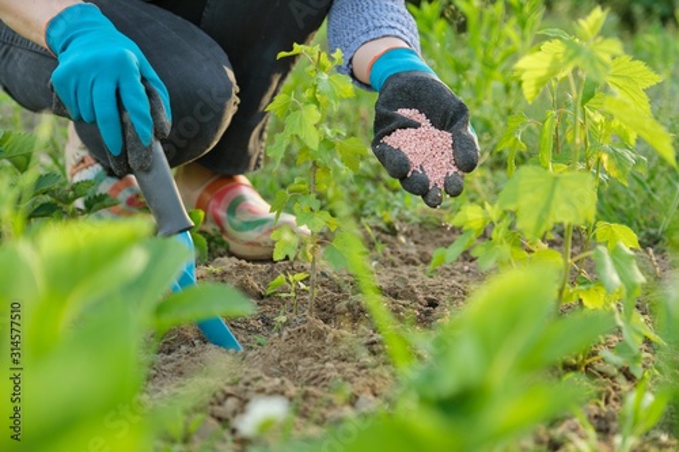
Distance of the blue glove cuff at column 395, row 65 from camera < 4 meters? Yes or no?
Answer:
yes
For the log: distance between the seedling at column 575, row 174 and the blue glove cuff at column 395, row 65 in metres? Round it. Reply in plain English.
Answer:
Straight-line distance, the seedling at column 575, row 174 to the blue glove cuff at column 395, row 65: 0.5 meters.
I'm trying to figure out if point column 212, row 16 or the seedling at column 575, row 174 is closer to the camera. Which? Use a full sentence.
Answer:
Of point column 212, row 16 and the seedling at column 575, row 174, nearest the camera position is the seedling at column 575, row 174.
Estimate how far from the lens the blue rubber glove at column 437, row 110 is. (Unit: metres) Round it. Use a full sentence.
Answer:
The estimated depth of the blue rubber glove at column 437, row 110 from the camera is 1.6 meters.
